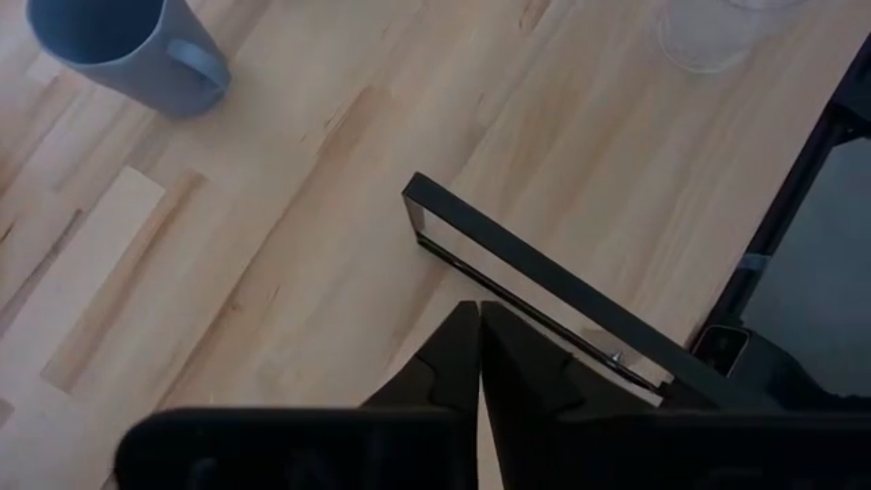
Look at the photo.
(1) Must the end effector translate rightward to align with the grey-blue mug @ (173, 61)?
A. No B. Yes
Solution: A
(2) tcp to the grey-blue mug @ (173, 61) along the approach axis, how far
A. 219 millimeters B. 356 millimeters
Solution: A
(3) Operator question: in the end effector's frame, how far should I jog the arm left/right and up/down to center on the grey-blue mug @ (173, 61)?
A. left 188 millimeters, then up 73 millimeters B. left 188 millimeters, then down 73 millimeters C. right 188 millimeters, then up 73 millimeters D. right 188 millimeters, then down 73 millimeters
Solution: A
